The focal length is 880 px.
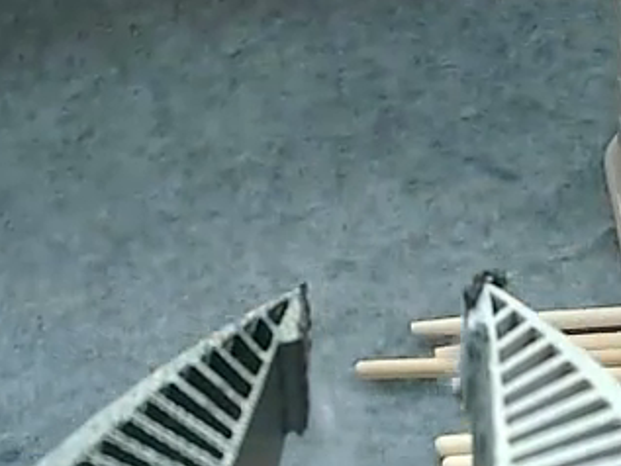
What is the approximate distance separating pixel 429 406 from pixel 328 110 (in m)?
0.129

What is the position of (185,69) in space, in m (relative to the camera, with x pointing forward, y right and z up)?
(0.372, -0.053, 0.069)

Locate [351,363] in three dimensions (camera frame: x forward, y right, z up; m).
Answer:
(0.271, 0.013, -0.039)

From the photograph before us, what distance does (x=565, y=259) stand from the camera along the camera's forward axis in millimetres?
275

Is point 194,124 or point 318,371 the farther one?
point 194,124

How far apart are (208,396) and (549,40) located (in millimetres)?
262

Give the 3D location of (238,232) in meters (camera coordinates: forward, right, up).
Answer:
(0.312, -0.025, 0.000)

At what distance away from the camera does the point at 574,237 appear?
0.279m

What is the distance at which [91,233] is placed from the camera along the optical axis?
1.076ft

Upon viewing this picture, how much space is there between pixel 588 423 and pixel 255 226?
0.220 metres

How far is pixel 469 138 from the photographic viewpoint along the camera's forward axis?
1.029 ft

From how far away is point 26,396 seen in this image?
291mm

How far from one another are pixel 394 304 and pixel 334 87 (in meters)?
0.105

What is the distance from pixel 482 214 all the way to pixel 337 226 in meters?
0.049

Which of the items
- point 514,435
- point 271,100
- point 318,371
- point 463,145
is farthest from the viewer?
point 271,100

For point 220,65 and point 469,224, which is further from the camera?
point 220,65

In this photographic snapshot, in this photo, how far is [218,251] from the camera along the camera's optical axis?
309 millimetres

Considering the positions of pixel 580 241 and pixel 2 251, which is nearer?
pixel 580 241

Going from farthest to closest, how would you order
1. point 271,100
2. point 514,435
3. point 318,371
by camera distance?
point 271,100, point 318,371, point 514,435

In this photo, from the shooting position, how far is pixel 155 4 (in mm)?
405

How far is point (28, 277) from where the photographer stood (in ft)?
1.056

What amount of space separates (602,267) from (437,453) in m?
0.077

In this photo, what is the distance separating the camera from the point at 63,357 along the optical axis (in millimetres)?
297
